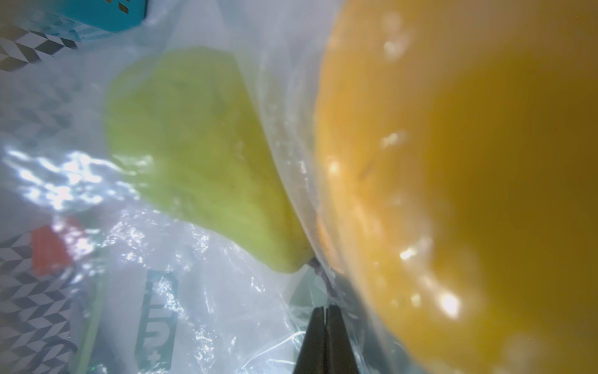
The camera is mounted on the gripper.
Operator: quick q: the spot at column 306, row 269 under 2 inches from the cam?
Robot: No.
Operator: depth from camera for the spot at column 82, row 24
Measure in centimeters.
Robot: Looks like 19 centimeters.
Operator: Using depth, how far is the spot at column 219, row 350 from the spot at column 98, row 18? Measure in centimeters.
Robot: Approximately 29 centimeters.
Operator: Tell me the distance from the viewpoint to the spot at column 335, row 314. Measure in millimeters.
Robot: Roughly 84 millimeters from the viewpoint.
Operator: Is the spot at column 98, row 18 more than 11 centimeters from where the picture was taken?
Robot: Yes.
